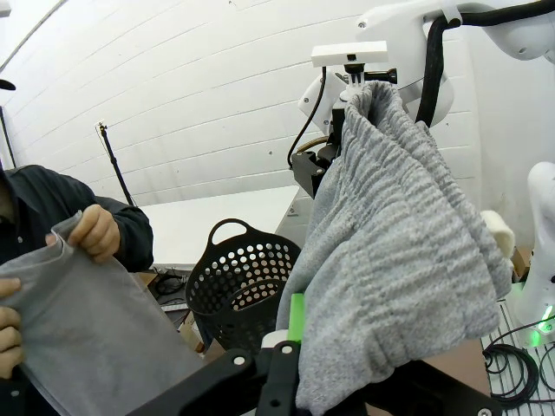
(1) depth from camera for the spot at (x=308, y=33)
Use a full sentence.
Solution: The spot at (x=308, y=33) is at a depth of 1.41 meters.
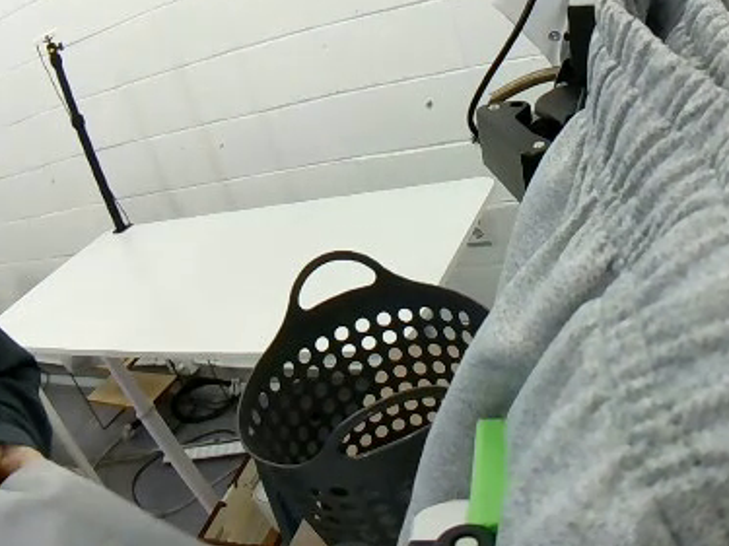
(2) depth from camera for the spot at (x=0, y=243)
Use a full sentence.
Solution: The spot at (x=0, y=243) is at a depth of 2.61 meters.
